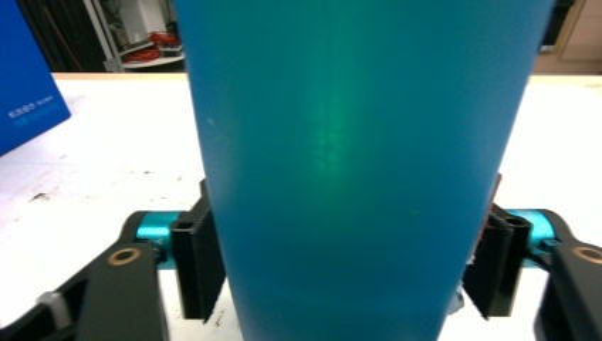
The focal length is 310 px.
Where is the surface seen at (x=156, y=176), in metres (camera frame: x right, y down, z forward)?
(-0.114, 0.005, 0.245)

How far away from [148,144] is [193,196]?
0.102m

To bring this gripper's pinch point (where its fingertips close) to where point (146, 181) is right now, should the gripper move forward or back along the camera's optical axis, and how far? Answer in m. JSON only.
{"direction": "forward", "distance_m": 0.128}

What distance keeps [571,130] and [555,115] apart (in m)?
0.029

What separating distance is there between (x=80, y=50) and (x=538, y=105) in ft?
9.572

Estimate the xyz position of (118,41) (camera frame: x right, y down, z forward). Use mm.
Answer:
(-1685, -1185, 2835)

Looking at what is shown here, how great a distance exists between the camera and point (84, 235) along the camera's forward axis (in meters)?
0.196

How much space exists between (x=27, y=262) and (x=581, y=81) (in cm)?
55.4

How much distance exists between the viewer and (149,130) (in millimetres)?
313

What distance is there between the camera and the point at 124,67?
8.824 ft

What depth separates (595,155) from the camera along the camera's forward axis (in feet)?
0.796

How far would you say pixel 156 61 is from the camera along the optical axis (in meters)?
2.698

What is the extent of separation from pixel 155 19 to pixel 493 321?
3.506m

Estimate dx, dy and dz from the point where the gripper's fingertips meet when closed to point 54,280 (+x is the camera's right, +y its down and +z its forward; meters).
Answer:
(-0.144, 0.054, 0.056)

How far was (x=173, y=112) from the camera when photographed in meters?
0.343

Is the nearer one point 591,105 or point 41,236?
point 41,236

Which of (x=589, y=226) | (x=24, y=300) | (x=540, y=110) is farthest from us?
(x=540, y=110)

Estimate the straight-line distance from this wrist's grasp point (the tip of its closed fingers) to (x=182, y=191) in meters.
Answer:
0.151

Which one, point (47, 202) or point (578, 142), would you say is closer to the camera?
point (47, 202)

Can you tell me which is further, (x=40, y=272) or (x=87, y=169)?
(x=87, y=169)

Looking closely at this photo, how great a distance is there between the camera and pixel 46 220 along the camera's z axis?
0.208 metres

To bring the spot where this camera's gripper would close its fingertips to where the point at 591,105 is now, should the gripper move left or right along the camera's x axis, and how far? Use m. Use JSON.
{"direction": "right", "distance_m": 0.287}

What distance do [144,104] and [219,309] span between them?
0.984ft

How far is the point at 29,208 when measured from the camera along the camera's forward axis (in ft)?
0.721

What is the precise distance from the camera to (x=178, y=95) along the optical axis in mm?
386

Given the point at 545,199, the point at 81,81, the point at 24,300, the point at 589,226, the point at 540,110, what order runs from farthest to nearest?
the point at 81,81
the point at 540,110
the point at 545,199
the point at 589,226
the point at 24,300

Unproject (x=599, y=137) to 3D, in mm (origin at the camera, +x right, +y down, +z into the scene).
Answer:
(257, -28, 264)
